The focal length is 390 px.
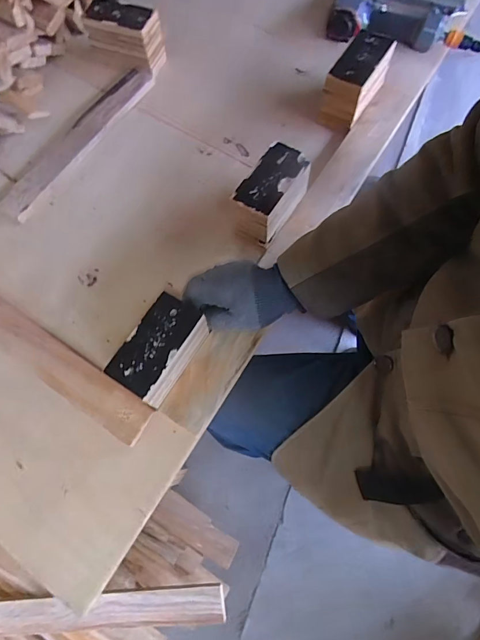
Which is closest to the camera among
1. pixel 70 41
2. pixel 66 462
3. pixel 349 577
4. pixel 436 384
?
pixel 436 384

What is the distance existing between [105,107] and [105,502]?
612 mm

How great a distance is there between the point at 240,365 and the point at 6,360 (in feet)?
1.01

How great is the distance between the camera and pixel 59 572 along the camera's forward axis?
428mm

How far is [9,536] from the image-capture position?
0.44 meters

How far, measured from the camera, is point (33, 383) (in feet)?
1.66

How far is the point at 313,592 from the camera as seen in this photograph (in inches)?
37.06

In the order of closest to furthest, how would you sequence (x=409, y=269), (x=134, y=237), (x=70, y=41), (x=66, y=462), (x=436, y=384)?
1. (x=436, y=384)
2. (x=409, y=269)
3. (x=66, y=462)
4. (x=134, y=237)
5. (x=70, y=41)

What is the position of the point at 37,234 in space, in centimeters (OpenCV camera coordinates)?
(-31.6, -13.3, 59.6)

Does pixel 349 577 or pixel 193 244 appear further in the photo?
pixel 349 577

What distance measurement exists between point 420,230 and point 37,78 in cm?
66.8

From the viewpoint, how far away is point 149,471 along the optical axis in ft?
1.56

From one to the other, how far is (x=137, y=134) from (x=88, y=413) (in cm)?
45.7

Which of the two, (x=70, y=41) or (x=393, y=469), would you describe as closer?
(x=393, y=469)

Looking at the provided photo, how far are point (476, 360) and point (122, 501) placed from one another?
406mm

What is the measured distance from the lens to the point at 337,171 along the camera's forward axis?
0.61 meters

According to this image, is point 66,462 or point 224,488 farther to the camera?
point 224,488

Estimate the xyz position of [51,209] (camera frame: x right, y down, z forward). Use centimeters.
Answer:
(-30.0, -17.5, 60.8)

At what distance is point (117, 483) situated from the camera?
0.47 meters

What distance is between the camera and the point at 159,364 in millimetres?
433

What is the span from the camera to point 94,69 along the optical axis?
0.71 m

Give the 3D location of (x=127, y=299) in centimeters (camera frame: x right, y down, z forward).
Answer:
(-16.4, -3.0, 56.5)

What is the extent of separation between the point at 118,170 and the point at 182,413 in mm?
393
